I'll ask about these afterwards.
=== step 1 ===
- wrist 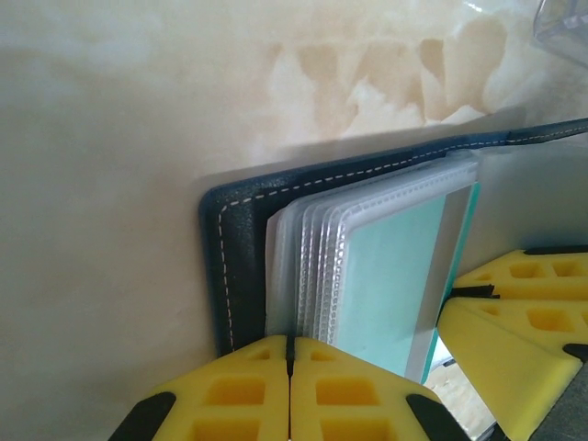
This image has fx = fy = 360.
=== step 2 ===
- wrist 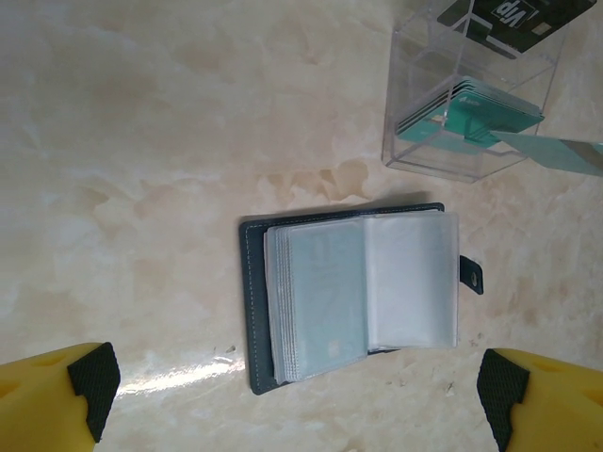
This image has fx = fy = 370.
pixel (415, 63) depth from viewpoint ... 26.8 centimeters.
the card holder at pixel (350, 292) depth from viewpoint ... 23.9 centimeters.
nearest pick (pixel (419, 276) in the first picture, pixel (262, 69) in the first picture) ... Pixel (262, 69) in the first picture.
